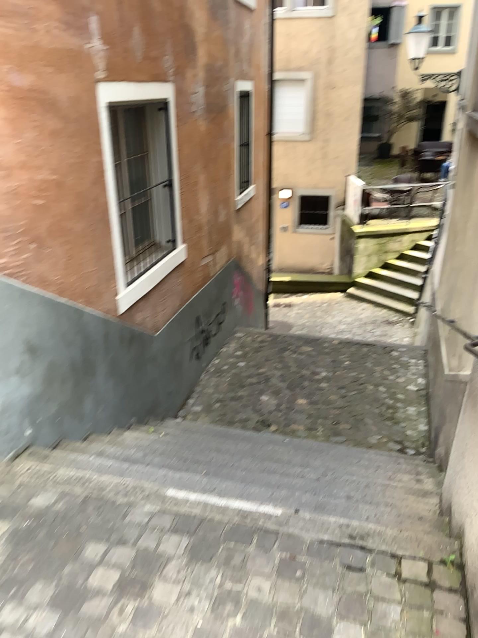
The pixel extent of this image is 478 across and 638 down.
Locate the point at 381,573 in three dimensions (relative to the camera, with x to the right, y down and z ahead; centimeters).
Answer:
(50, 91, 185)

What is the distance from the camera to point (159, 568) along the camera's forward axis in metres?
1.85

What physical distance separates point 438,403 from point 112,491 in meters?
2.79

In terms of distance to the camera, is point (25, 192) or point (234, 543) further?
point (25, 192)

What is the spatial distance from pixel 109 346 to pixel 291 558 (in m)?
2.20

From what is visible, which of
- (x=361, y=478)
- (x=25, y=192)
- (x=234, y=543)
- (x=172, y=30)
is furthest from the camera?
(x=172, y=30)

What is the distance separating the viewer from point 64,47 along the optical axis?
9.38ft

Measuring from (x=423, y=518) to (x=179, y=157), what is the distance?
3570 millimetres

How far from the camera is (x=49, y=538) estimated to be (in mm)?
1984

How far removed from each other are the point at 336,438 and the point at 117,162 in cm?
292

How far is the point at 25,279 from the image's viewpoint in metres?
2.68

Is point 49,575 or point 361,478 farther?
point 361,478

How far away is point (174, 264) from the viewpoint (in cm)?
491

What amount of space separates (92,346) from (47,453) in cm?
82

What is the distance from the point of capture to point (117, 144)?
359 centimetres

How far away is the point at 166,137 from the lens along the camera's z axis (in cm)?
448

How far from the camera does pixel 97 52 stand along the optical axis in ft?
10.5

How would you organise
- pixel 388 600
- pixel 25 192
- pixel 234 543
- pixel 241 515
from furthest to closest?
1. pixel 25 192
2. pixel 241 515
3. pixel 234 543
4. pixel 388 600

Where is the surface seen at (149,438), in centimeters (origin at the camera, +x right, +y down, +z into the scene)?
(-62, 88, 372)

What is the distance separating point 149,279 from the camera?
14.4 ft

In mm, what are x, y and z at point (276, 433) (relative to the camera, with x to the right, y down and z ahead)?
(341, 1079, 4719)

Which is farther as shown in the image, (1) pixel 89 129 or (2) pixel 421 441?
(2) pixel 421 441

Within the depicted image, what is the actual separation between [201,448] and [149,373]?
3.69 feet
